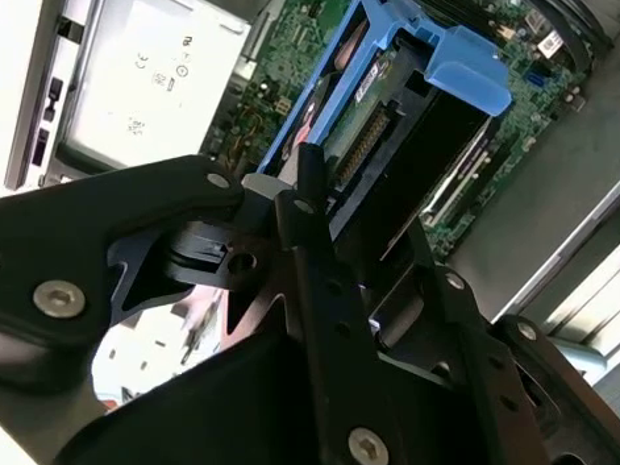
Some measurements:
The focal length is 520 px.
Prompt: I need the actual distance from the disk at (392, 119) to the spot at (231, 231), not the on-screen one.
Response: Approximately 4.9 centimeters.

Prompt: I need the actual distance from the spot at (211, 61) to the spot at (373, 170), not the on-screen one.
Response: Approximately 19.2 centimeters.

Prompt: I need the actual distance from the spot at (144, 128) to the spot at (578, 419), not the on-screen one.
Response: Approximately 28.0 centimeters.

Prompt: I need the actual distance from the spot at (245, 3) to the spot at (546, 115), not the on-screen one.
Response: Approximately 27.2 centimeters.

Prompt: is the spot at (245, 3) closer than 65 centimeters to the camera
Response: Yes.

